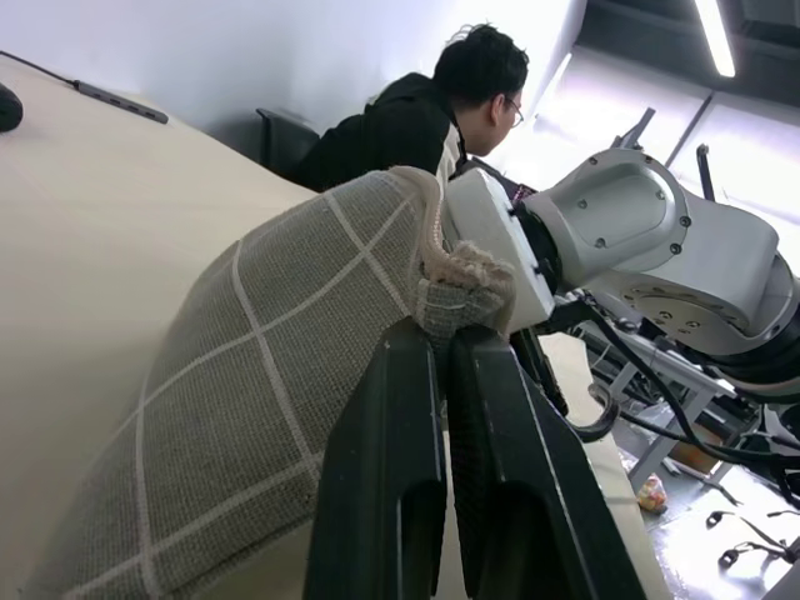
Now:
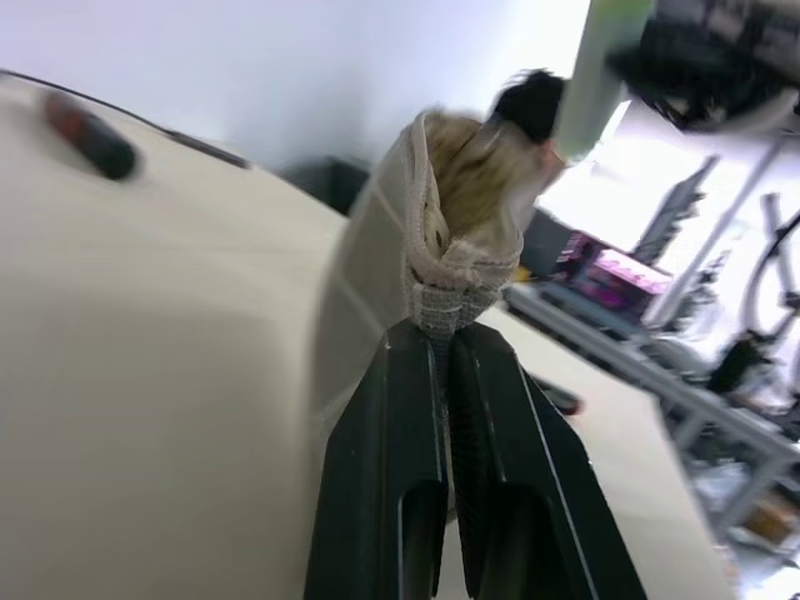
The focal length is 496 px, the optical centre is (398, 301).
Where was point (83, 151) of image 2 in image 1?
out of view
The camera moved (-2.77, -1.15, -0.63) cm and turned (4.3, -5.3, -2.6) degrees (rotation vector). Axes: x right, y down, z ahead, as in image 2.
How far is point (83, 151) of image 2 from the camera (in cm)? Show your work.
Match in image 1: out of view, so can't triangulate
Estimated depth ≈ 43.7 cm
